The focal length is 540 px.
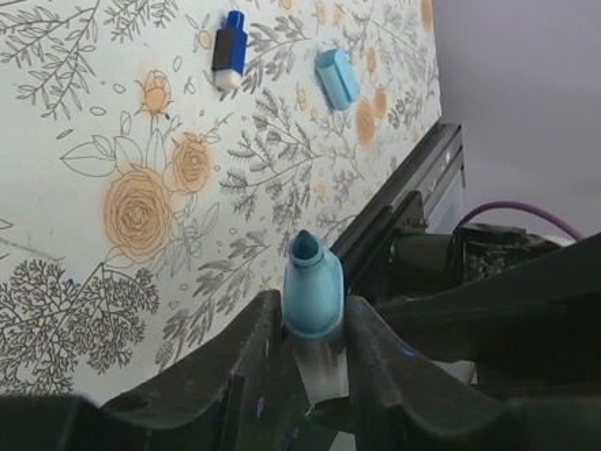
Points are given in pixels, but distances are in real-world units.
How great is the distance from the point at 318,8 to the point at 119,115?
0.659 ft

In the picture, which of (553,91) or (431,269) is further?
(553,91)

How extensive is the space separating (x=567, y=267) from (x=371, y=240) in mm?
298

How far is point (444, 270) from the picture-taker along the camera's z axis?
0.458 meters

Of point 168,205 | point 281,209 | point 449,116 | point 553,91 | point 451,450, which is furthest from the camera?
point 449,116

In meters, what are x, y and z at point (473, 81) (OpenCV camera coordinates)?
(0.218, -0.181, 0.668)

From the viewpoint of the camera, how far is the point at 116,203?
22.8cm

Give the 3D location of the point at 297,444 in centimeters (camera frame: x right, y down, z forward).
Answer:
(-0.2, 15.4, 37.1)

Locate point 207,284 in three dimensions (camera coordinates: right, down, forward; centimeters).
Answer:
(-4.8, 3.1, 28.2)

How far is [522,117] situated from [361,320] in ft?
2.052

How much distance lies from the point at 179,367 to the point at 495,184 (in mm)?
697

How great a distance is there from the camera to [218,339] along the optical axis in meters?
0.106

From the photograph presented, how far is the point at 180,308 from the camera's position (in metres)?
0.264

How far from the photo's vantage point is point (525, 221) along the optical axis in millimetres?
722

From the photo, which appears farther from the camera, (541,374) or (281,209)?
(281,209)

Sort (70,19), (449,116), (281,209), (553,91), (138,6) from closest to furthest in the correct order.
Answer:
(70,19)
(138,6)
(281,209)
(553,91)
(449,116)

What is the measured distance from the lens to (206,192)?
27.8 centimetres

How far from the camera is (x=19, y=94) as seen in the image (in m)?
0.190

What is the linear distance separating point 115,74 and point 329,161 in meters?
0.198

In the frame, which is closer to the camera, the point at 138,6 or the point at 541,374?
the point at 541,374

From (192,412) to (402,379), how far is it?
1.36 inches

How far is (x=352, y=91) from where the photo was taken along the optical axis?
388 millimetres

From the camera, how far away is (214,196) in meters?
0.285
